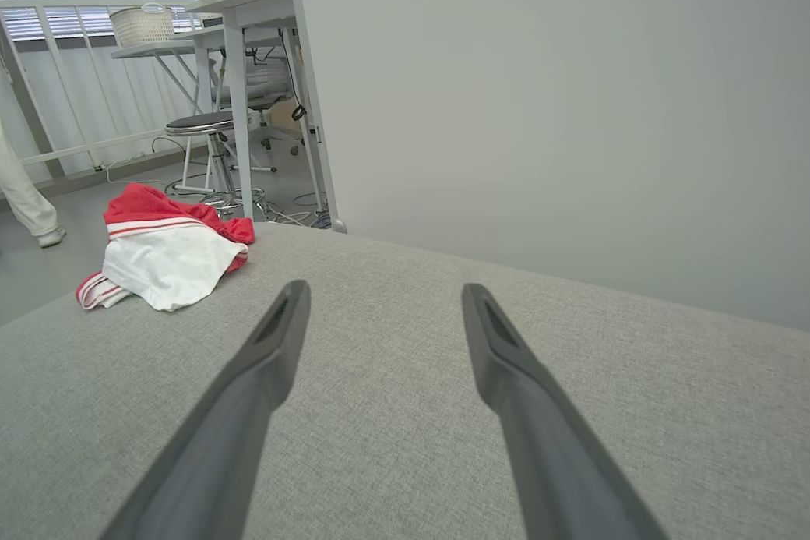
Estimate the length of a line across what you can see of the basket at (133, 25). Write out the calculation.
Real size ≈ 28.0 cm
Endpoints: (113, 29), (172, 19)
Size in the image = √((172 - 113)² + (29 - 19)²) = 60 px
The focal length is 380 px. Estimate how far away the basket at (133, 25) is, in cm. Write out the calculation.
Depth = focal length · real size / size in the image = 380 · 28.0 / 60 = 177.3 cm
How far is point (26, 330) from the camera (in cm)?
41.0
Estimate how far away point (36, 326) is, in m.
0.415
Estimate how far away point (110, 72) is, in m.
2.696
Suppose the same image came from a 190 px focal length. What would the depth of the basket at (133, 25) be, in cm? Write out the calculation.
Depth = focal length · real size / size in the image = 190 · 28.0 / 60 = 88.7 cm
